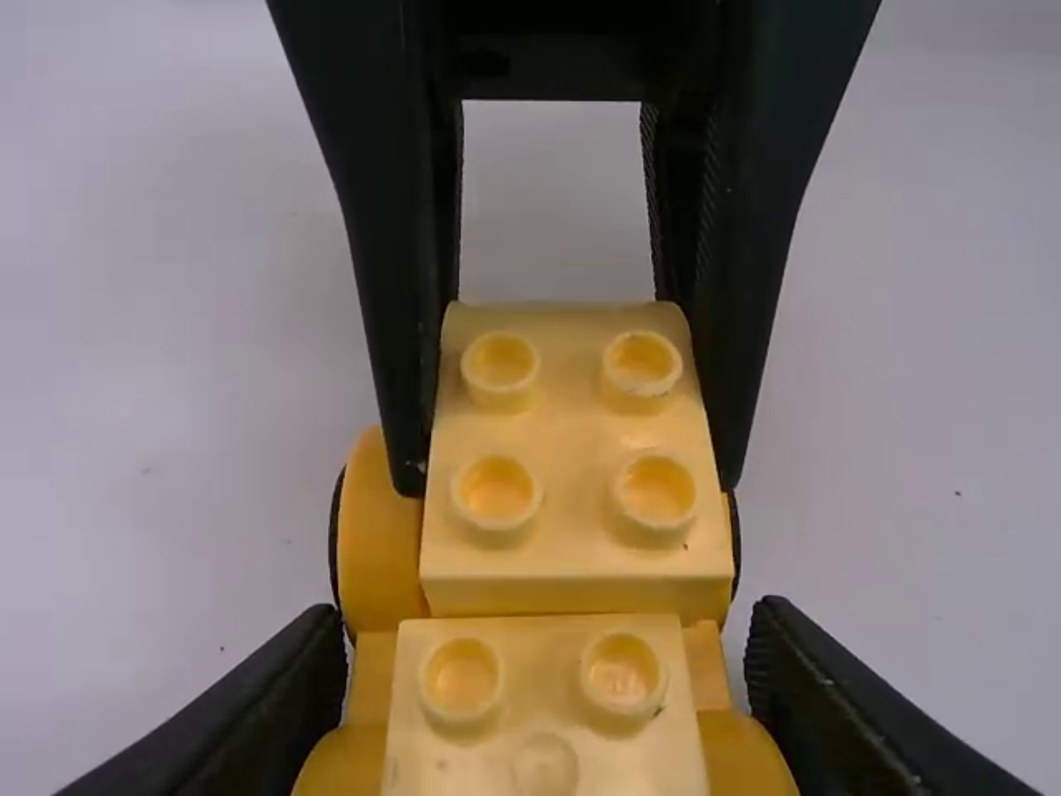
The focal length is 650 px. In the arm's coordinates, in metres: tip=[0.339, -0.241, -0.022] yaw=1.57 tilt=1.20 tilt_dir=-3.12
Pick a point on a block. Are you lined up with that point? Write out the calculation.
Block: pixel (572, 501)
Going straight down, the gripper lands at: (548, 639)
Error right in the picture ≈ 0.005 m
Error up in the picture ≈ 0.002 m
Picture right, in the arm's axes = (cos(yaw), sin(yaw)) = (cos(1.57), sin(1.57)) = (0.001, 1.000)
Picture up, in the arm's axes = (-sin(yaw), cos(yaw)) = (-1.000, 0.001)
Move = error right * picture right + error up * picture up = 0.005 * (0.001, 1.000) + 0.002 * (-1.000, 0.001) = (-0.002, 0.005) m
Target = tip + move = (0.339, -0.241) + (-0.002, 0.005) = (0.337, -0.236) m
Length of the move = sqrt((-0.002)^2 + 0.005^2) = 0.005 m
Lined up (within 0.02 m)? 0.005 < 0.02, so yes
